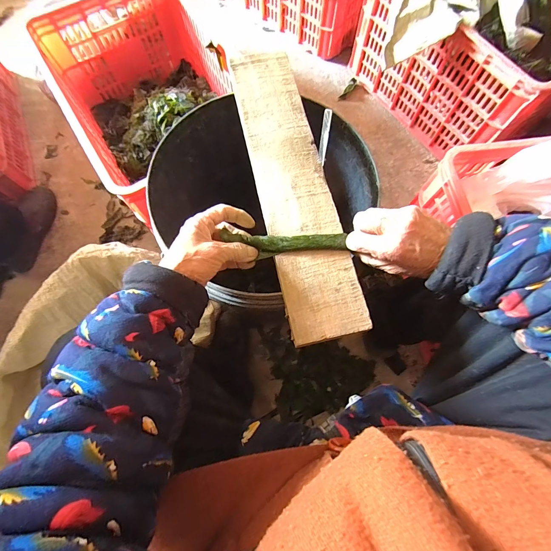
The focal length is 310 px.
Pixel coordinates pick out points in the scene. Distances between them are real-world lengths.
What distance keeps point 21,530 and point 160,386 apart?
4.30 inches

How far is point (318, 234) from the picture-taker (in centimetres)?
35.0

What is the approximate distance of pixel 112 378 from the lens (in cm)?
23.2

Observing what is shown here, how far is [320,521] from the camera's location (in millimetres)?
159

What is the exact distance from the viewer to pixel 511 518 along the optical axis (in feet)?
0.48

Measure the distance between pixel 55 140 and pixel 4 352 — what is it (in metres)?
0.70

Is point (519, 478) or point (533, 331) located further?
point (533, 331)

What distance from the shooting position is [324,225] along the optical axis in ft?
1.19

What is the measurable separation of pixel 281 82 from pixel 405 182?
0.58 m

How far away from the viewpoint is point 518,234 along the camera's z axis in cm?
27.2

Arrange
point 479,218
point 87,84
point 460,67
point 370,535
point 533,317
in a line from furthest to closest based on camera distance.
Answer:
point 87,84
point 460,67
point 479,218
point 533,317
point 370,535

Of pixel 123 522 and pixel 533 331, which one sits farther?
pixel 533 331

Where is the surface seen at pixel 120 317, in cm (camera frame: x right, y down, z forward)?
(-12.6, 3.4, 24.9)

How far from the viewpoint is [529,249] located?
26.2cm

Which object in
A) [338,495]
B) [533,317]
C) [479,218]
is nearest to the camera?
[338,495]

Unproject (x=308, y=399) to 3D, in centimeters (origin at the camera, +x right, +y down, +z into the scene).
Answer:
(7.5, 27.8, 68.2)

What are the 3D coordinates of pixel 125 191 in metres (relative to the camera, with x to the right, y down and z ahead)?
(-0.259, -0.145, 0.527)

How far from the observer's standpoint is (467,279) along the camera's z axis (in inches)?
11.34

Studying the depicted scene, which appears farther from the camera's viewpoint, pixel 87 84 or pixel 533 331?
pixel 87 84

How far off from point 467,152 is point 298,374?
55.9 cm

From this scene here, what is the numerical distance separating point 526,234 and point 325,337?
204 millimetres

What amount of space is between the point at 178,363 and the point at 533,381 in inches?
13.96

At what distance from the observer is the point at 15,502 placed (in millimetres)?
188
